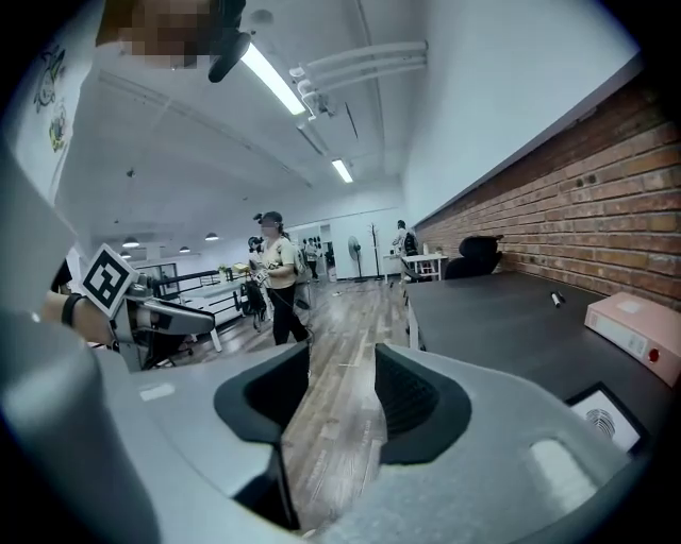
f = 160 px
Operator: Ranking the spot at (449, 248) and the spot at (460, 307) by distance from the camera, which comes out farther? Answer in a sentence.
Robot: Of the two, the spot at (449, 248) and the spot at (460, 307), the farther is the spot at (449, 248).
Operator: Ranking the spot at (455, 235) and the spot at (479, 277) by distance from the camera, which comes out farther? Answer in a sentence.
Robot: Of the two, the spot at (455, 235) and the spot at (479, 277), the farther is the spot at (455, 235).
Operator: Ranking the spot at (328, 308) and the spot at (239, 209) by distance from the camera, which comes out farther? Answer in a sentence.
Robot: Of the two, the spot at (328, 308) and the spot at (239, 209), the farther is the spot at (239, 209).
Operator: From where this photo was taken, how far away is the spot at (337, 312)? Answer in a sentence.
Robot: The photo places the spot at (337, 312) at a depth of 2.53m.
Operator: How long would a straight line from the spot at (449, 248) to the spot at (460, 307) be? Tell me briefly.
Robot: Straight-line distance, the spot at (449, 248) to the spot at (460, 307): 1.78m.
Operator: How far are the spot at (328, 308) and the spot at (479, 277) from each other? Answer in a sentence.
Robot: The direct distance between the spot at (328, 308) and the spot at (479, 277) works out to 2.37m.
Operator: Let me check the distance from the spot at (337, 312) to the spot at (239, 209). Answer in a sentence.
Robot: The spot at (337, 312) and the spot at (239, 209) are 4.08m apart.
